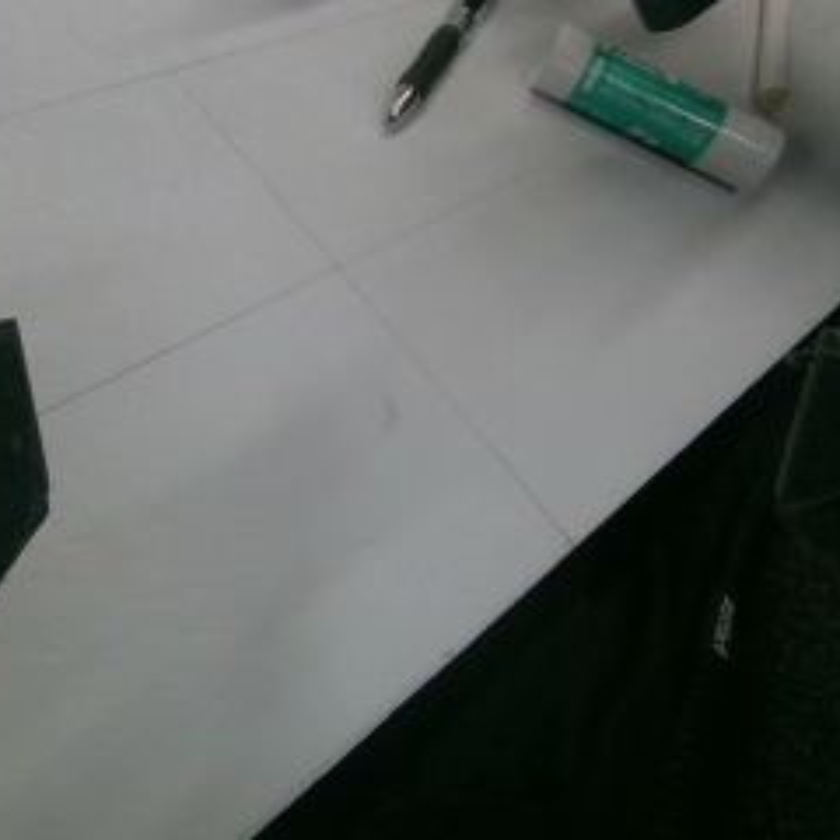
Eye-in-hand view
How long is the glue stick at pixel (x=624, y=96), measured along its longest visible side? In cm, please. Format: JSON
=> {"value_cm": 9.6}
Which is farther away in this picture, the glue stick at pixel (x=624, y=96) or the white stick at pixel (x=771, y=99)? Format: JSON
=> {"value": "white stick"}
